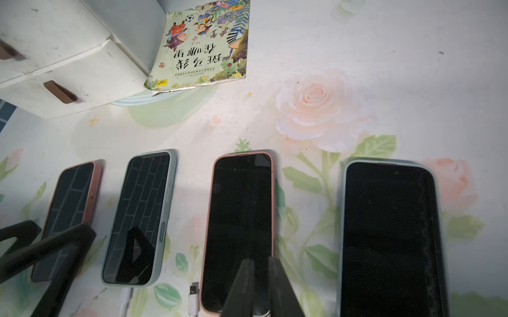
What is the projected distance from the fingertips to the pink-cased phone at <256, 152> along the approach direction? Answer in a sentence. I'd say 13.0 cm.
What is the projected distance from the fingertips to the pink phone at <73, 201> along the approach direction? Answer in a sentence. I'd say 13.7 cm.
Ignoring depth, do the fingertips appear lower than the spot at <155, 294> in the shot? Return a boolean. False.
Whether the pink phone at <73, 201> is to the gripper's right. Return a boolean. false
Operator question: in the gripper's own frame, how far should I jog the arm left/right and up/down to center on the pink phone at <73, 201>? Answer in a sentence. It's 26.0 cm left and 6.8 cm down in the gripper's frame.
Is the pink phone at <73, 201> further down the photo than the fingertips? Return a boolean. False.
